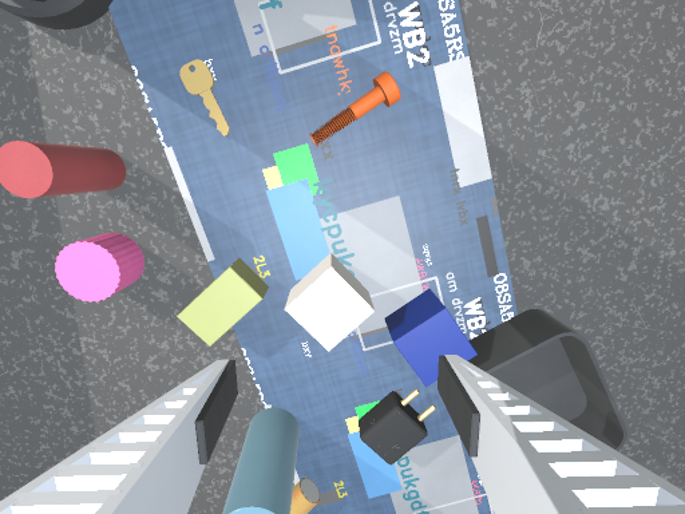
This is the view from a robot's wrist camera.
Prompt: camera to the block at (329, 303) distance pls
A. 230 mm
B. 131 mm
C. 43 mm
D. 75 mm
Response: A.

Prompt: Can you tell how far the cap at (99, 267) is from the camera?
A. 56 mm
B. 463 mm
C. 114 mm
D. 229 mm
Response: D.

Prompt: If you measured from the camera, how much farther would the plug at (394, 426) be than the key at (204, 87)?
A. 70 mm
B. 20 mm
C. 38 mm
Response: C.

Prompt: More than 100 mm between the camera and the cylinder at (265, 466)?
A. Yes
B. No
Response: A.

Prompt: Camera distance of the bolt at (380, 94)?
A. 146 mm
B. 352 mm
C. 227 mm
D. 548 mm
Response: C.

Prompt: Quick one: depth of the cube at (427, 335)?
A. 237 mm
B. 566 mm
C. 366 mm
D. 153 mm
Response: A.

